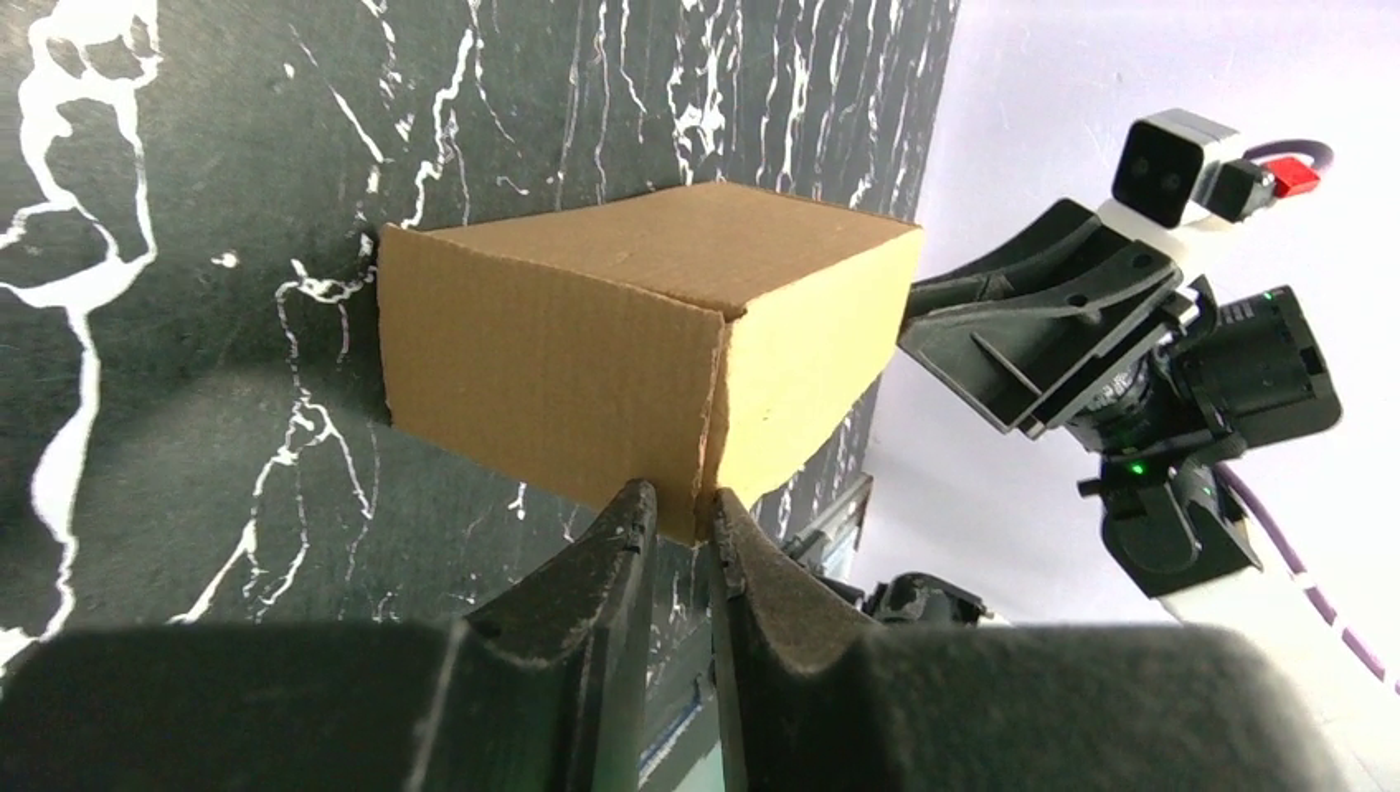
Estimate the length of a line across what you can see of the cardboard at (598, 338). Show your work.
Real size ≈ 14.1 cm
Opposite edges: (378, 289), (857, 396)
Size in the image = sqrt((857 - 378)^2 + (396 - 289)^2) = 491 px
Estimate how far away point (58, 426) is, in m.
0.12
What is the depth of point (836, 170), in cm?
46.3
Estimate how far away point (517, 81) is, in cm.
19.5
